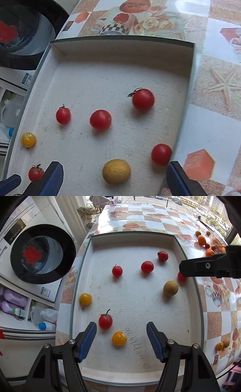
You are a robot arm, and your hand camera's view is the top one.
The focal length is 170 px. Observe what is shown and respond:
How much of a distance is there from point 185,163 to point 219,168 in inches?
1.37

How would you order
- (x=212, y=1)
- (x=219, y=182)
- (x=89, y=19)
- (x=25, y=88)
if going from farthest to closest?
(x=25, y=88) > (x=89, y=19) > (x=212, y=1) > (x=219, y=182)

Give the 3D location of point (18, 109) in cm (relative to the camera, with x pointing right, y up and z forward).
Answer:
(-58.9, -5.0, 85.3)

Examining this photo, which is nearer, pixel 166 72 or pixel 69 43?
pixel 166 72

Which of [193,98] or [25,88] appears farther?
[25,88]

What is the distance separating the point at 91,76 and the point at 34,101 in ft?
0.314

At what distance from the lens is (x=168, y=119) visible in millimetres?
165

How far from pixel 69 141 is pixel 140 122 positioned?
0.092m

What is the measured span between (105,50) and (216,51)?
13.9 centimetres

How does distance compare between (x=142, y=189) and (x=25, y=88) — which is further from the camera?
(x=25, y=88)

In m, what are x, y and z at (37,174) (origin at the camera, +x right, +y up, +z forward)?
(-0.108, -0.097, 0.184)

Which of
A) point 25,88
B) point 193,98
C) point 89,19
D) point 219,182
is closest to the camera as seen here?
point 219,182

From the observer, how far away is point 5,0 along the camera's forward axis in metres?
0.380

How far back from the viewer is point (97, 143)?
183mm

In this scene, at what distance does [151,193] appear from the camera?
5.67 inches

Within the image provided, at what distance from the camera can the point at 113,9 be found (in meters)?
0.261

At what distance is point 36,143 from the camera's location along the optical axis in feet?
0.731

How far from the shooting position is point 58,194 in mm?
178

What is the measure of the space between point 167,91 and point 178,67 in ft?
0.101

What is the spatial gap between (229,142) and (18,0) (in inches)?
23.91

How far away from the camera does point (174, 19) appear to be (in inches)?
8.13

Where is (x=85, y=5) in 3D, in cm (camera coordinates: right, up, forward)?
(-6.8, 18.9, 30.1)

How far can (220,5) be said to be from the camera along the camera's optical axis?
0.187 metres
